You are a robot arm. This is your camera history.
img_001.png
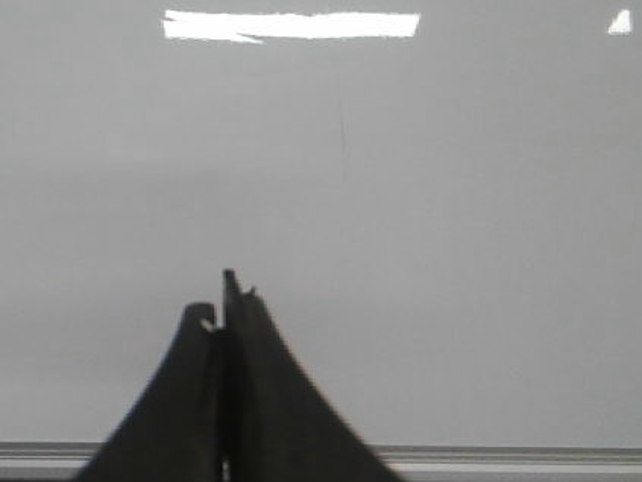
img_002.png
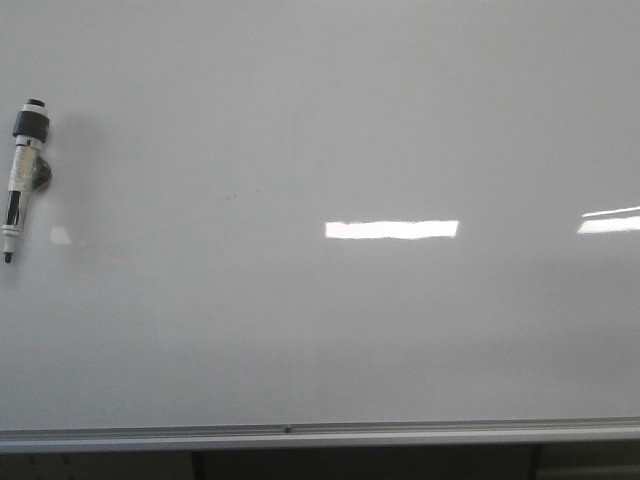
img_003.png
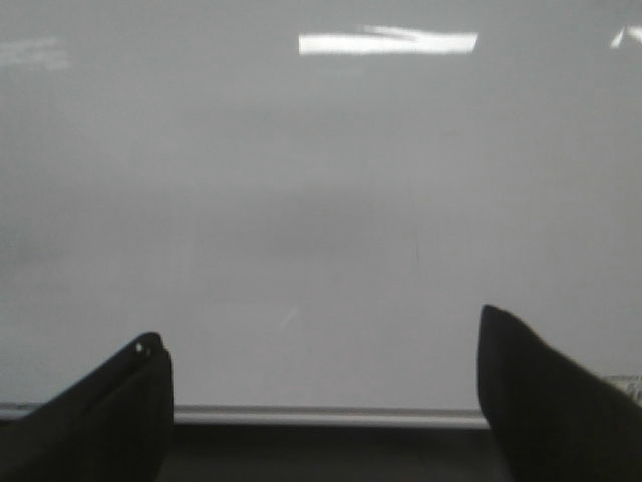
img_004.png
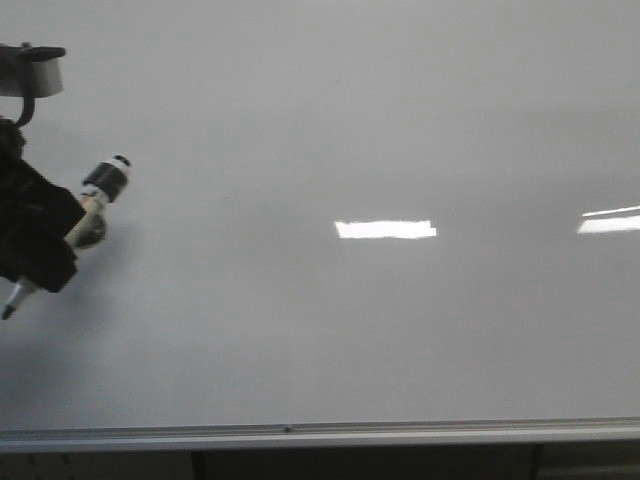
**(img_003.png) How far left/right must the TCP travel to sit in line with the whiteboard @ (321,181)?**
In the left-right direction, the whiteboard @ (321,181) is displaced from the claw by 0.2 cm left.

